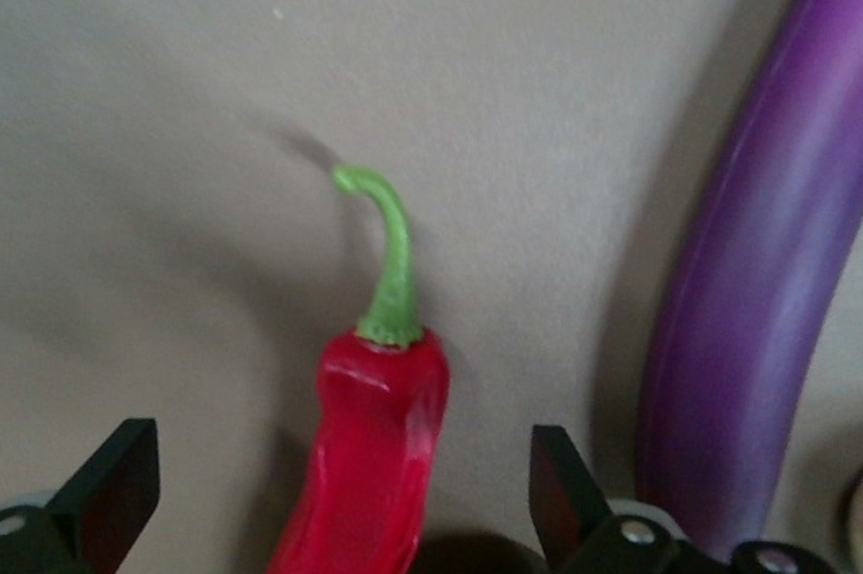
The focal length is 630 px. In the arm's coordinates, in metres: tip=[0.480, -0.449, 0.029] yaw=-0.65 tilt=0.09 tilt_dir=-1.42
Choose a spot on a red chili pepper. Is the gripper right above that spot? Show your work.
Red chili pepper: pixel (349, 540)
Going straight down, the gripper lands at: (345, 461)
Offset right in the picture ≈ 0.001 m
Offset up in the picture ≈ -0.016 m
Picture right, in the arm's axes = (cos(yaw), sin(yaw)) = (cos(-0.65), sin(-0.65)) = (0.796, -0.605)
Picture up, in the arm's axes = (-sin(yaw), cos(yaw)) = (0.605, 0.796)
Move = offset right × picture right + offset up × picture up = 0.001 × (0.796, -0.605) + (-0.016) × (0.605, 0.796) = (-0.009, -0.013) m
New position = tip + move = (0.480, -0.449) + (-0.009, -0.013) = (0.471, -0.462) m
Distance to move = √((-0.009)² + (-0.013)²) = 0.016 m
Lined up (within 0.02 m)? 0.016 < 0.02, so yes
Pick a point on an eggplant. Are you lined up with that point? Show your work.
Eggplant: pixel (788, 194)
Going straight down, the gripper lands at: (345, 461)
Offset right in the picture ≈ 0.116 m
Offset up in the picture ≈ 0.067 m
Picture right, in the arm's axes = (cos(yaw), sin(yaw)) = (cos(-0.65), sin(-0.65)) = (0.796, -0.605)
Picture up, in the arm's axes = (-sin(yaw), cos(yaw)) = (0.605, 0.796)
Move = offset right × picture right + offset up × picture up = 0.116 × (0.796, -0.605) + 0.067 × (0.605, 0.796) = (0.133, -0.017) m
New position = tip + move = (0.480, -0.449) + (0.133, -0.017) = (0.613, -0.466) m
Distance to move = √(0.133² + (-0.017)²) = 0.134 m
Lined up (within 0.02 m)? 0.134 ≥ 0.02, so no
